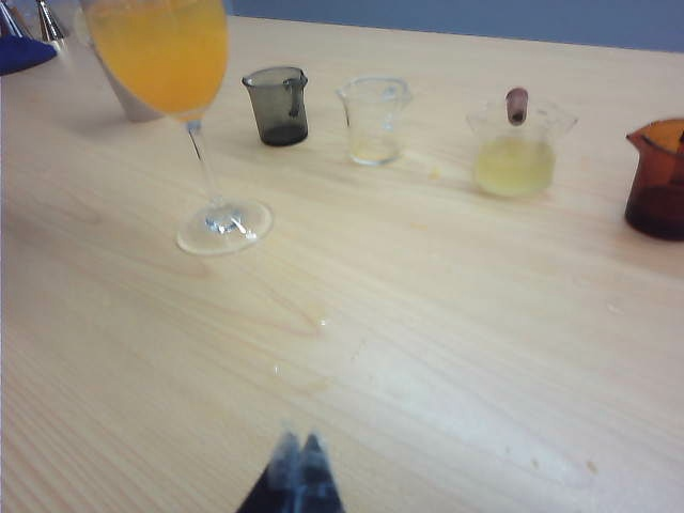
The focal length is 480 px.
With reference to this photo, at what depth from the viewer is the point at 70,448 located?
0.241 metres

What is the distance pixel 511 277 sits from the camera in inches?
12.01

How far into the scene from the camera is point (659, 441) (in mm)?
214

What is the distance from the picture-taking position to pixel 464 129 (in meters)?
0.476

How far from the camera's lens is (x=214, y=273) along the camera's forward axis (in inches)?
13.31

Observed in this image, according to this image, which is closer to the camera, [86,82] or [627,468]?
[627,468]

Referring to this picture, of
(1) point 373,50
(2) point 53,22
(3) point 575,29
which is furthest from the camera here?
(2) point 53,22

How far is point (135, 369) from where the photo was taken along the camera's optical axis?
0.277 metres

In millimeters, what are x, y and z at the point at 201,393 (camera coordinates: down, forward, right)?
(74, 259, -78)

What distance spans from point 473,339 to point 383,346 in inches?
1.98

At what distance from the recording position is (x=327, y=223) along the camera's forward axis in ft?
1.222

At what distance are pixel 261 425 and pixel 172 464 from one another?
0.142 feet

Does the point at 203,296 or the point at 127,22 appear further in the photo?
the point at 203,296

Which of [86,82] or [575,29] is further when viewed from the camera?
[86,82]

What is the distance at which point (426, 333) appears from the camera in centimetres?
27.6

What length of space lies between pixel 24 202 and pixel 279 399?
1.146 feet

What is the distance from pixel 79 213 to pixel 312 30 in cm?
56.0

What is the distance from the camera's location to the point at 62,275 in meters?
0.353

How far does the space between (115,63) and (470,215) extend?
251mm

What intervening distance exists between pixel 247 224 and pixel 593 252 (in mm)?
247

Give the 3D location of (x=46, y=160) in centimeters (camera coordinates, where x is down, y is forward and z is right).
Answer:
(-9.9, 51.4, -31.7)

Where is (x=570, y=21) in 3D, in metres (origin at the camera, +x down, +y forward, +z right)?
(-0.303, 0.635, 0.289)

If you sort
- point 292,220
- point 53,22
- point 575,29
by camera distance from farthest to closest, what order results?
1. point 53,22
2. point 575,29
3. point 292,220
